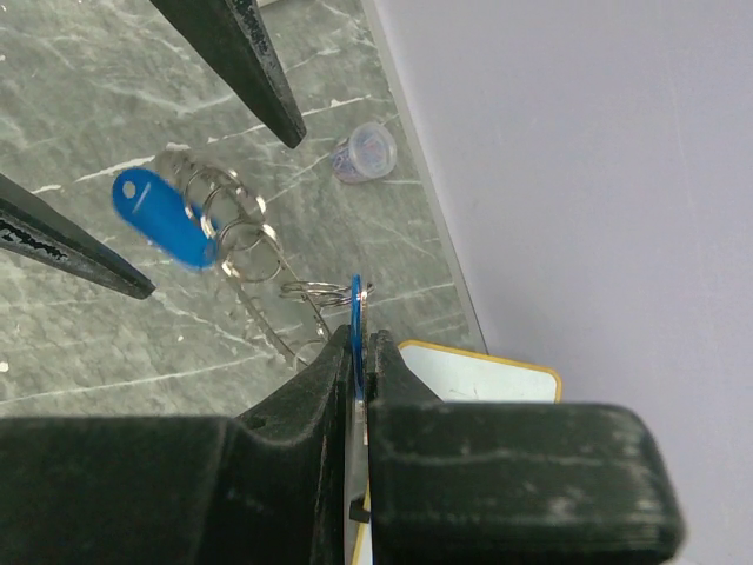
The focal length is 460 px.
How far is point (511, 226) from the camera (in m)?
0.593
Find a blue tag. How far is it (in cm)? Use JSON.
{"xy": [145, 200], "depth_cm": 16.5}
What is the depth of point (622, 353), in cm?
54.8
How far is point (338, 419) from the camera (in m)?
0.075
